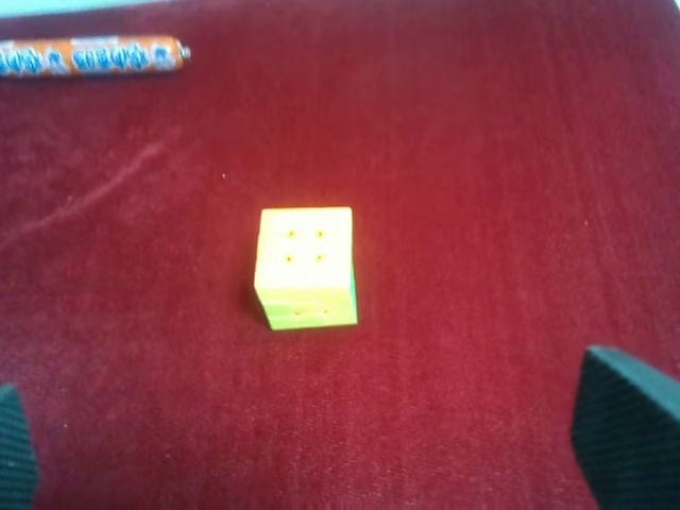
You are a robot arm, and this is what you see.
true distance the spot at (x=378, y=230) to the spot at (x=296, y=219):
3.3 inches
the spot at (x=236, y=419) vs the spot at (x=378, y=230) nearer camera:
the spot at (x=236, y=419)
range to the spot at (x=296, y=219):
15.2 inches
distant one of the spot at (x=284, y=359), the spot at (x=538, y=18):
the spot at (x=538, y=18)
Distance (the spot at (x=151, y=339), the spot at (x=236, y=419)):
3.2 inches
